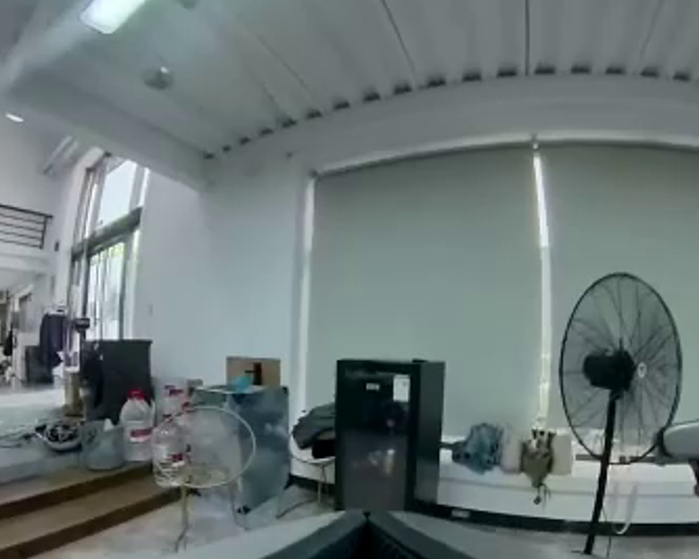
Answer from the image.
What is the distance between the camera and the spot at pixel (x=528, y=474)?
Answer: 4.8 ft
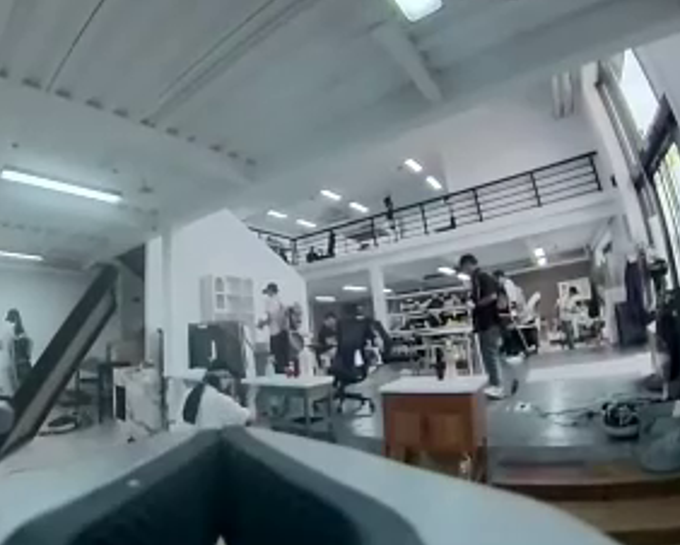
What is the distance between the camera and the spot at pixel (x=56, y=440)?
Answer: 9.9 ft
